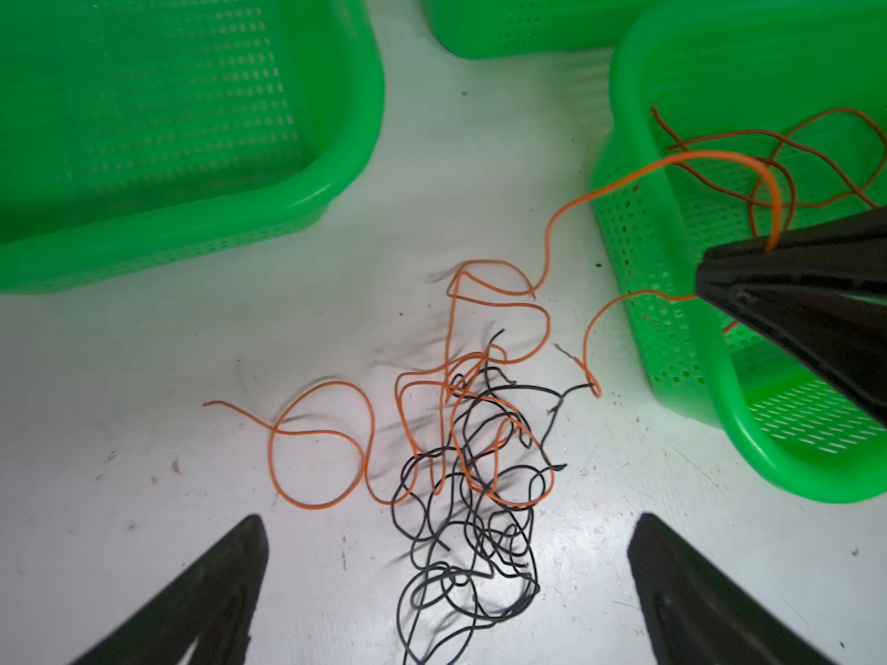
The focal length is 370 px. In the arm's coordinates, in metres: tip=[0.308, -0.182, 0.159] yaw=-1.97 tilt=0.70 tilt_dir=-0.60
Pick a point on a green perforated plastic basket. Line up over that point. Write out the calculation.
Green perforated plastic basket: at (484, 29)
Where the gripper would land: (404, 464)
Error right in the picture ≈ 0.045 m
Error up in the picture ≈ 0.272 m
Picture right, in the arm's axes = (cos(yaw), sin(yaw)) = (cos(-1.97), sin(-1.97)) = (-0.389, -0.921)
Picture up, in the arm's axes = (-sin(yaw), cos(yaw)) = (0.921, -0.389)
Move = error right × picture right + error up × picture up = 0.045 × (-0.389, -0.921) + 0.272 × (0.921, -0.389) = (0.233, -0.147) m
New position = tip + move = (0.308, -0.182) + (0.233, -0.147) = (0.541, -0.329) m
Distance to move = √(0.233² + (-0.147)²) = 0.275 m
Lined up before moving (within 0.02 m)? 0.275 ≥ 0.02, so no
